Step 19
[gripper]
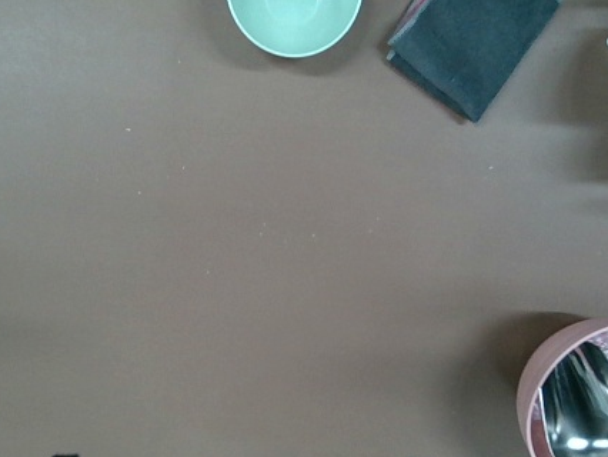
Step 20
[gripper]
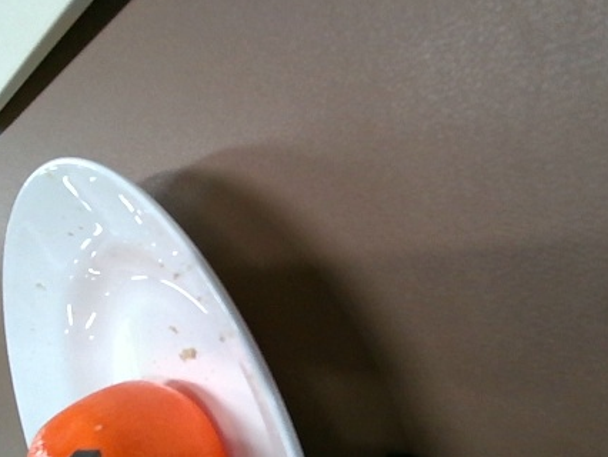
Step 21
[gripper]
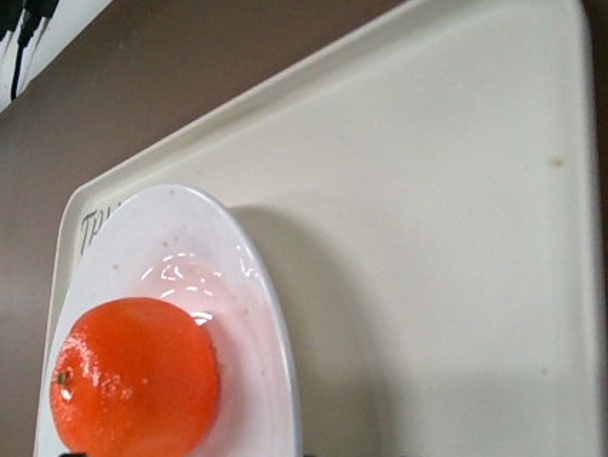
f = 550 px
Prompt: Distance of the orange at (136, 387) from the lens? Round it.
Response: 8in

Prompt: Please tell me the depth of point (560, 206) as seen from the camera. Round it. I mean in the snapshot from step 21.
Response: 6in

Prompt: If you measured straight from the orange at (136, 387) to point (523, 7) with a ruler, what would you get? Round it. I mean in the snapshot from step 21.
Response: 7in

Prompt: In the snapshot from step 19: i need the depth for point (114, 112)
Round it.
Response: 22in

